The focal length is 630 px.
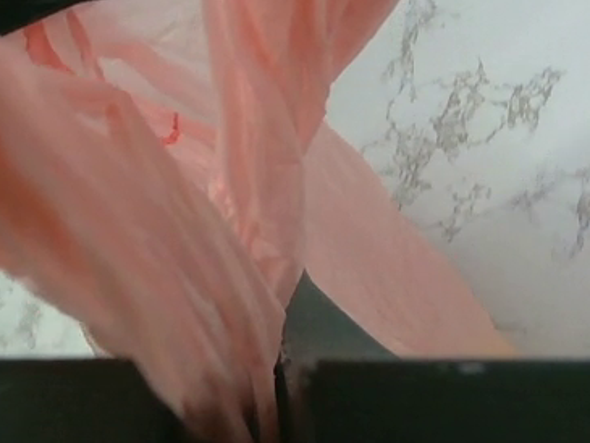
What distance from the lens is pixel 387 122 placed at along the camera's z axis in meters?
0.441

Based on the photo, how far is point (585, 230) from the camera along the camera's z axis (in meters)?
0.371

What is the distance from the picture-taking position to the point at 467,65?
1.433 ft

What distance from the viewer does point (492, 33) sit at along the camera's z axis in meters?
0.440

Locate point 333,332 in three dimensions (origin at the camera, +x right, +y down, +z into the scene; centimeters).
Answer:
(0.5, 1.5, 8.9)

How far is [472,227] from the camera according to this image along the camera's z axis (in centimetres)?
39.4

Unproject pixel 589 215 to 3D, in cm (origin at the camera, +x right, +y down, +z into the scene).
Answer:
(17.1, -0.4, 37.3)

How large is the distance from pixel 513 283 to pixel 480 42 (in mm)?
174

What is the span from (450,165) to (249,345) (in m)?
0.350

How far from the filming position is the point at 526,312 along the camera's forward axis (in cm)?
36.6

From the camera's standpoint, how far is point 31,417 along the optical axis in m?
0.033

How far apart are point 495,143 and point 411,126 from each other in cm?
5.7

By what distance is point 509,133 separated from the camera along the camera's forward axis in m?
0.408

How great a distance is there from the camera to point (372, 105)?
1.479ft

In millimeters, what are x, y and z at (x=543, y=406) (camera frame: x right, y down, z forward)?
(13, 9, 34)

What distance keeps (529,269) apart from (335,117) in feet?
0.557
